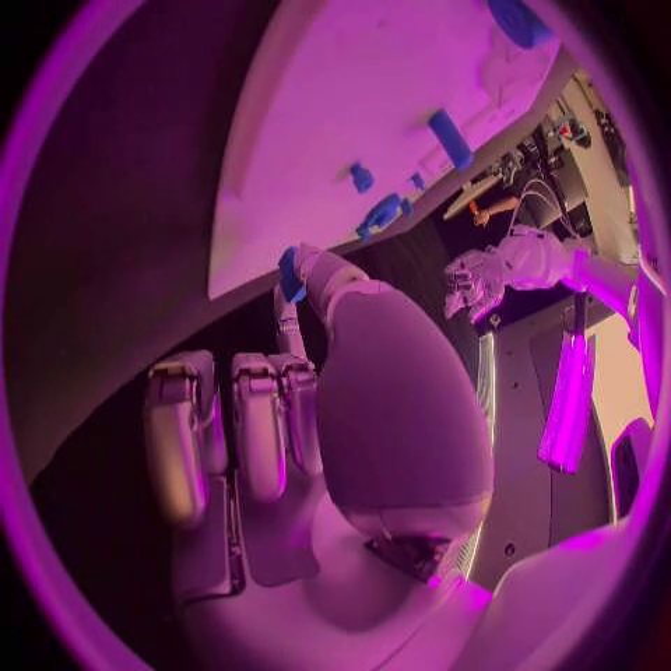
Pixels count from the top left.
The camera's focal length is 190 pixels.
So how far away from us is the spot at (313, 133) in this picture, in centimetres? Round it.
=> 7 cm
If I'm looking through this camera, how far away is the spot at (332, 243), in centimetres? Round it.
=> 28 cm
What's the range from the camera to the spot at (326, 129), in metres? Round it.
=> 0.07 m
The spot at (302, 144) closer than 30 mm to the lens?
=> No
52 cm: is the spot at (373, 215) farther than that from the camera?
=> No
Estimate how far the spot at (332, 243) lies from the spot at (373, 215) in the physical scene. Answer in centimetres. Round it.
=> 7 cm
